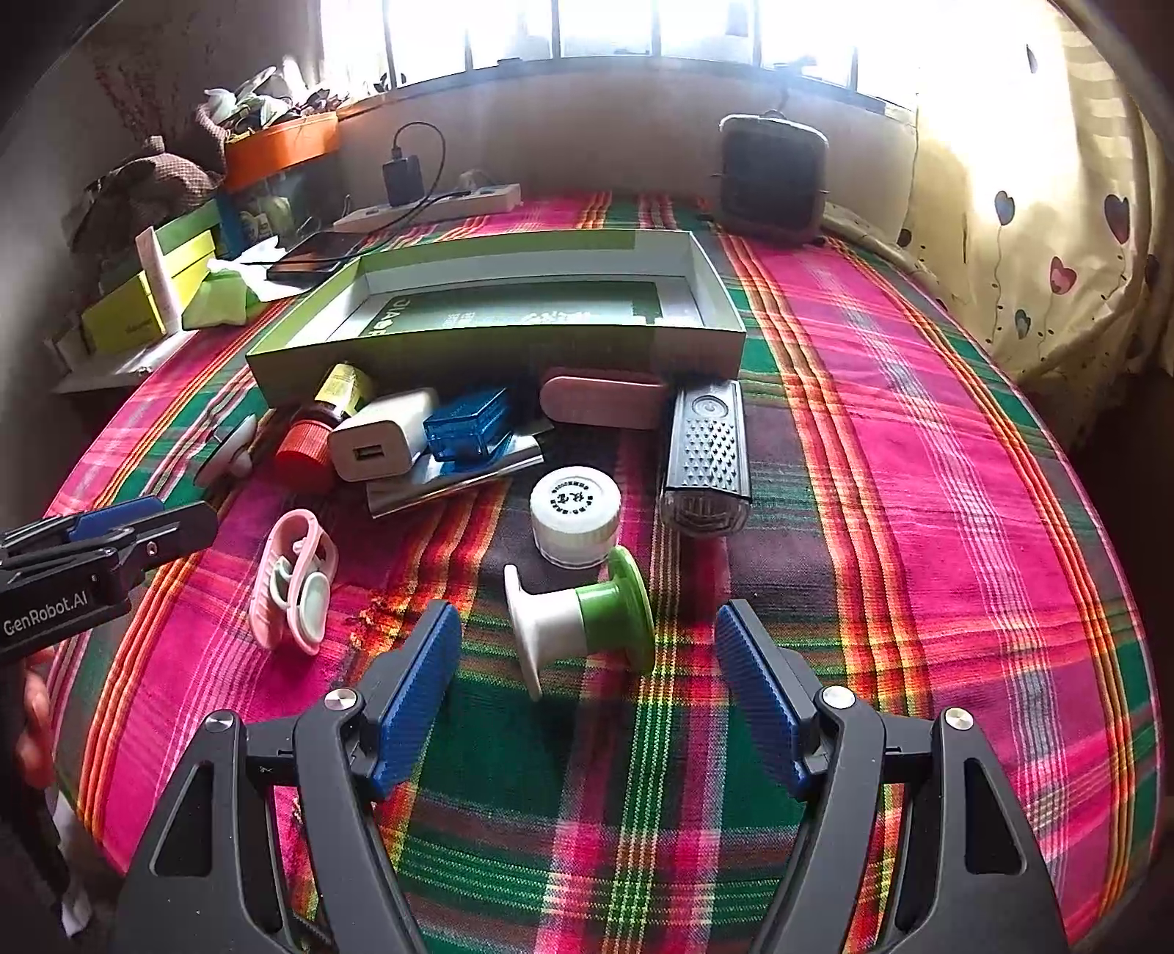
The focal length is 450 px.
Operator: To pass between the pink clip at (293, 579) and the white jar at (577, 514) without going around either, which side of the pink clip at (293, 579) should the fingers skim past, right or left?
A) right
B) left
Robot: A) right
Operator: To blur out the white charger at (382, 444) for privacy, which half of the image can stay sharp, left or right?
A) right
B) left
Robot: A) right
Operator: Putting the white charger at (382, 444) into the spot the green-white spool at (579, 621) currently occupies means moving it which way in the image, right or left?
A) right
B) left
Robot: A) right
Operator: If the pink clip at (293, 579) were pulled directly toward the small black heater at (773, 180), would it move to the right or left in the image?
A) right
B) left
Robot: A) right
